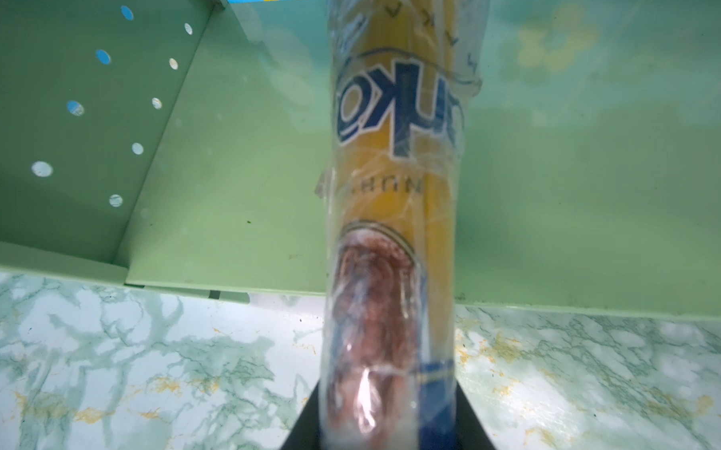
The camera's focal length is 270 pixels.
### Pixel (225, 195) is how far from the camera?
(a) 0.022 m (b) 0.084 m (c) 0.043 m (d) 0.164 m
d

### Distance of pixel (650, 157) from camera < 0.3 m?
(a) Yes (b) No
a

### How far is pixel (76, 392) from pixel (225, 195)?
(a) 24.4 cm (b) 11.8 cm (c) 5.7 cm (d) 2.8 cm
a

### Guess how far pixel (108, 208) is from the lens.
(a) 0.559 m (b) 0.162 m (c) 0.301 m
b

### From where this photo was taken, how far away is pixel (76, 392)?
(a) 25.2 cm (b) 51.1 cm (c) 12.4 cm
a

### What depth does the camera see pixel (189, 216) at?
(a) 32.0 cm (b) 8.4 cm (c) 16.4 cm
c

